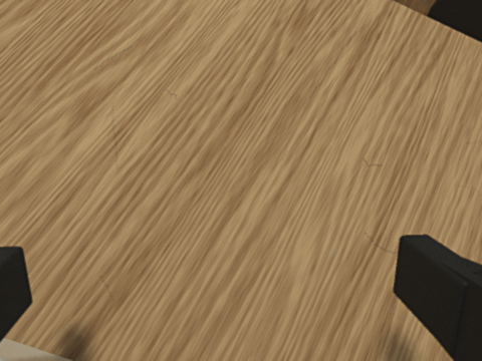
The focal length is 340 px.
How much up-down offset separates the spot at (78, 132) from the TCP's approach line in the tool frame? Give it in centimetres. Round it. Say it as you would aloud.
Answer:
up by three centimetres
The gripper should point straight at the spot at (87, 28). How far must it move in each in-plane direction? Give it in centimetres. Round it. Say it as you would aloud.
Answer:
left by six centimetres and up by eight centimetres
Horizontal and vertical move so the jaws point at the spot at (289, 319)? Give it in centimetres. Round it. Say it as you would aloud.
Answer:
right by three centimetres and down by four centimetres
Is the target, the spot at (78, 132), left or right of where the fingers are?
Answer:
left
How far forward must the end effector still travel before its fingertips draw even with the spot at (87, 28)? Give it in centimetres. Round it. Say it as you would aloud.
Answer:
ten centimetres
